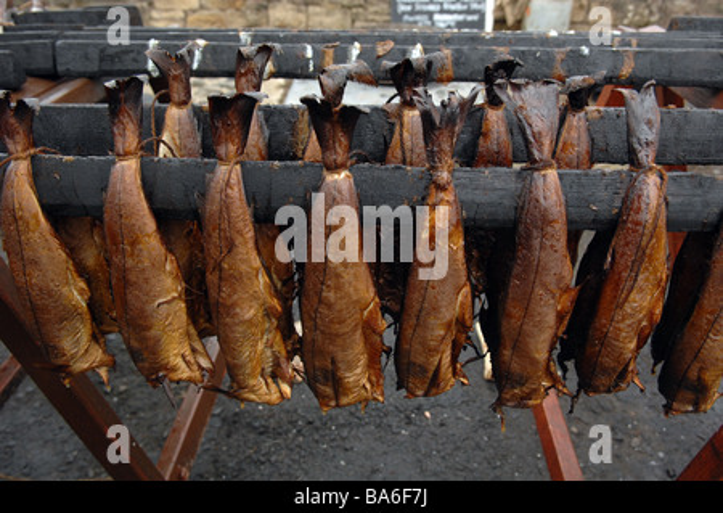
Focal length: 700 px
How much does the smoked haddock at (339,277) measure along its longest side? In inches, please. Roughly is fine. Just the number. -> 12
